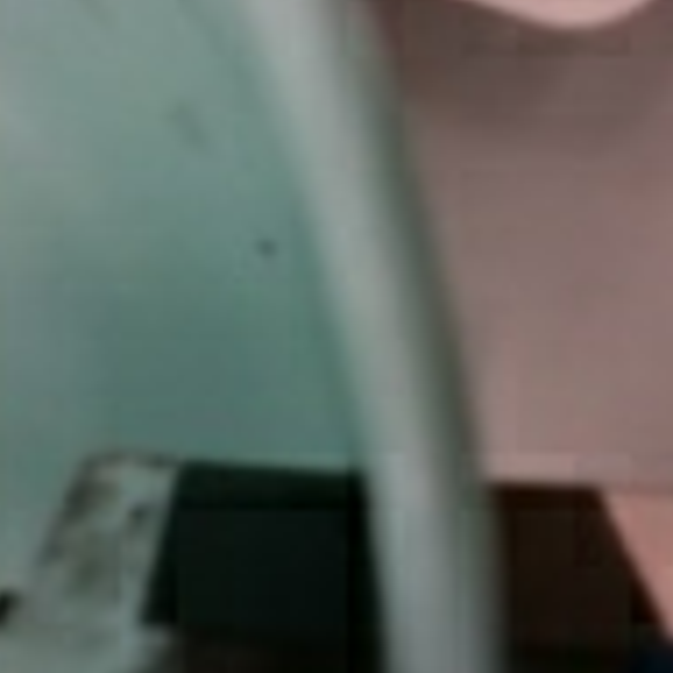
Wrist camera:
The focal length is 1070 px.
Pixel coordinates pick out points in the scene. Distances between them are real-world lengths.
<question>Distance of point (x=626, y=386) relative to point (x=534, y=393)? A rough figure will do. Spell it out.</question>
<answer>two centimetres</answer>
<question>Along the viewing direction, how far away is point (x=626, y=386)? A rough figure will do. Spell it out.</question>
<answer>twenty-four centimetres</answer>
<question>Quick one: depth of point (x=492, y=95)? A rough figure will do. Spell it out.</question>
<answer>twenty-three centimetres</answer>
<question>how about point (x=598, y=272), is it farther than 30 centimetres from the camera</question>
<answer>no</answer>
